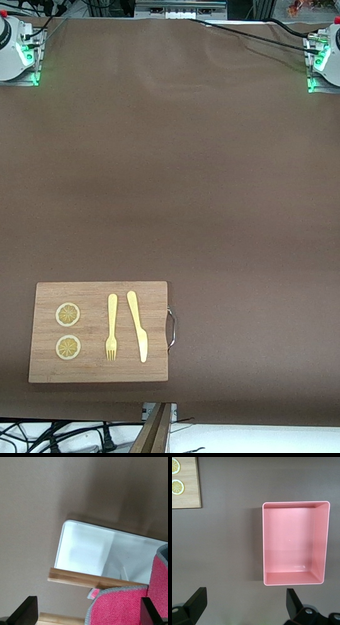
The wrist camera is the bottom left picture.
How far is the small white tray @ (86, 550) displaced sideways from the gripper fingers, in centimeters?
1.5 centimeters to the left.
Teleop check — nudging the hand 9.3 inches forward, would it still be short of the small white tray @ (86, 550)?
No.
